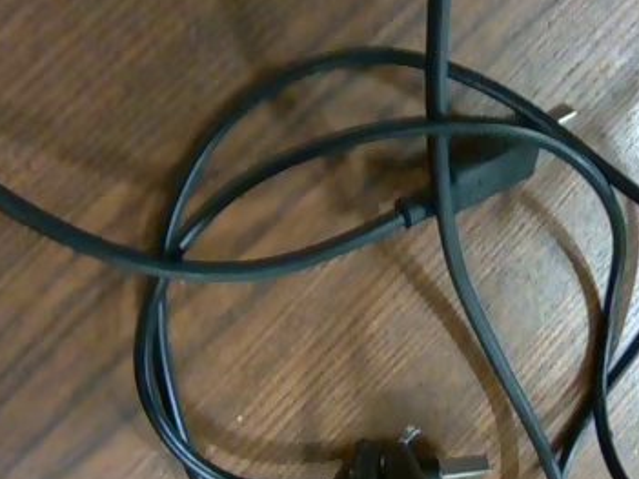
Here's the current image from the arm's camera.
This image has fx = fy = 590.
Please compute the straight-line distance between the spot at (283, 99) and the spot at (636, 192).
[1] 0.060 metres
[2] 0.094 metres

2

What's the distance from my viewpoint to the spot at (570, 73)?
[1] 0.289 metres
[2] 0.143 metres
[3] 1.172 metres
[4] 0.581 metres

2

Now find how far the spot at (601, 146) is from the spot at (314, 197).
[1] 0.016 metres
[2] 0.166 metres
[3] 0.036 metres
[4] 0.077 metres

4

